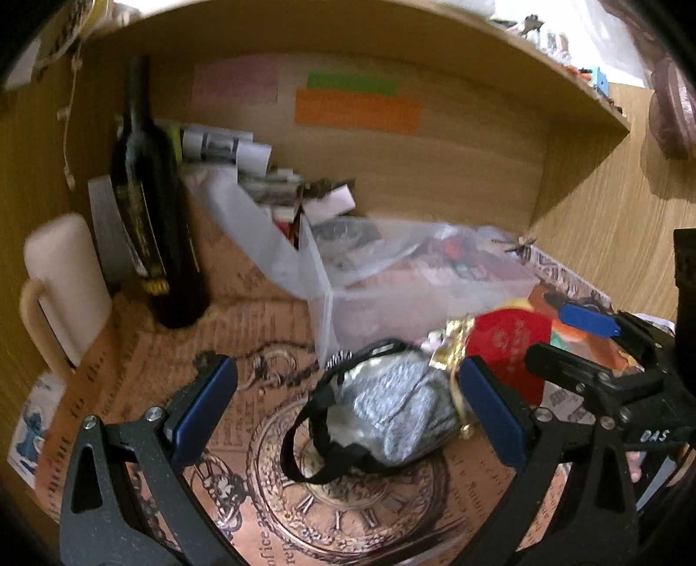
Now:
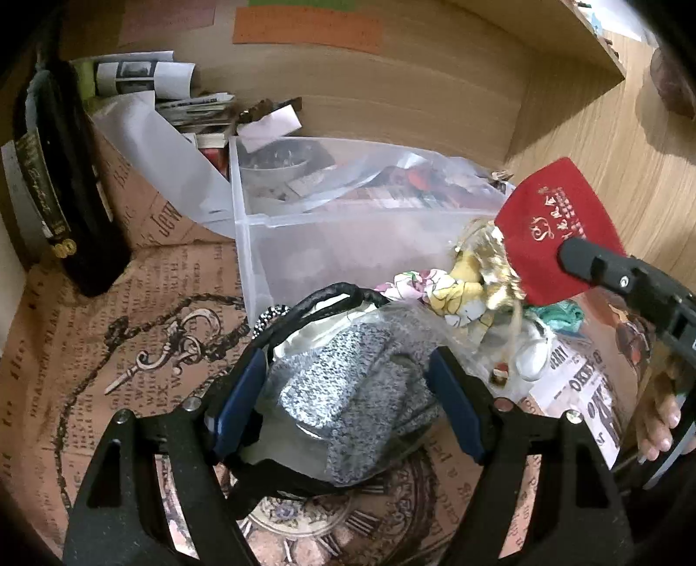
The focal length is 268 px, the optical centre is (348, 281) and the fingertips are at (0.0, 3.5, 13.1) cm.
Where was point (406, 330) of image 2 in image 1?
[434, 369]
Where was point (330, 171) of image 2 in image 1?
[379, 245]
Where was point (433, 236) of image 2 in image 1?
[461, 302]
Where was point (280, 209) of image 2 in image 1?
[339, 277]
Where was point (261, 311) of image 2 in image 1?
[331, 353]
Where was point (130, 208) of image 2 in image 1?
[216, 264]
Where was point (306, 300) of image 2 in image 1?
[365, 348]
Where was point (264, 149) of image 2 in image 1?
[325, 224]
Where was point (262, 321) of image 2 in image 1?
[333, 360]
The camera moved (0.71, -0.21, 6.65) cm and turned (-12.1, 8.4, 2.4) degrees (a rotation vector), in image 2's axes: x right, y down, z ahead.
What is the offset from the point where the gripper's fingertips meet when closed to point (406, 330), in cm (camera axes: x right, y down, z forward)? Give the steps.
Same point in image 1: (434, 369)
Lens distortion: too large to triangulate
Estimated depth ≈ 12.0 cm
Right of the camera = (x − centre x) × depth / focal length = (406 − 348) × 12.0 / 268 = 2.6 cm
Down from the camera = (y − centre y) × depth / focal length = (330 − 281) × 12.0 / 268 = 2.2 cm
From the fingertips = (right, down, depth) − fingertips = (2.6, 2.2, 12.0) − (0.0, 3.5, 13.1) = (2.6, -1.3, -1.1) cm
Would closing now pinch that exact spot? maybe
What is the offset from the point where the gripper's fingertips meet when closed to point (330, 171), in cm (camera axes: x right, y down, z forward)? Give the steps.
Same point in image 1: (379, 245)
Lens distortion: too large to triangulate
Estimated depth ≈ 30.6 cm
Right of the camera ≈ -2.1 cm
Down from the camera ≈ -13.3 cm
From the fingertips = (right, down, depth) − fingertips = (-2.1, -13.3, 30.6) − (0.0, 3.5, 13.1) = (-2.1, -16.8, 17.5) cm
Would closing now pinch that exact spot? no
